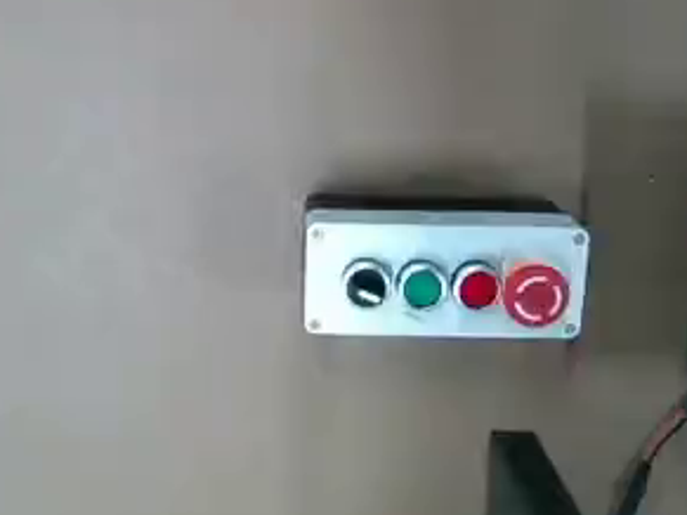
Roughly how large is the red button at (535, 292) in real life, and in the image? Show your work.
Physical span ≈ 3.8 cm
Edge pixels: (535, 263), (535, 327)
Span in pixels = 327 - 263 = 64 px
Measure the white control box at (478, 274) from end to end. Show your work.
Physical span ≈ 16.8 cm
Edge pixels: (305, 271), (584, 276)
Span in pixels = √((584 - 305)² + (276 - 271)²) = 279 px
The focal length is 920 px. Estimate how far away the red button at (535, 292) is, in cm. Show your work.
Distance from the camera = focal length × physical span / span in pixels = 920 × 3.8 / 64 = 54.6 cm
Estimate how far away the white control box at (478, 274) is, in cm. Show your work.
Distance from the camera = focal length × physical span / span in pixels = 920 × 16.8 / 279 = 55.4 cm
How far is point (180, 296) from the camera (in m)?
0.631
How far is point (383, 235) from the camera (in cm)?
55.1
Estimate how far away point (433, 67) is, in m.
0.596
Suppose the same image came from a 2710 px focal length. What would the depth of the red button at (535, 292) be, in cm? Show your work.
Distance from the camera = focal length × physical span / span in pixels = 2710 × 3.8 / 64 = 160.9 cm
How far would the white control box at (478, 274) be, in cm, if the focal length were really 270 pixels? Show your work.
Distance from the camera = focal length × physical span / span in pixels = 270 × 16.8 / 279 = 16.3 cm
